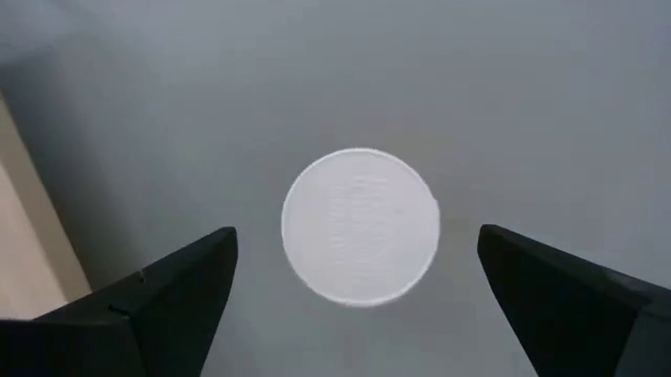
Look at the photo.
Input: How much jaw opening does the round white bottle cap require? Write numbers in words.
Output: Four centimetres
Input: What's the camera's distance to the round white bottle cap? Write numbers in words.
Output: Nine centimetres
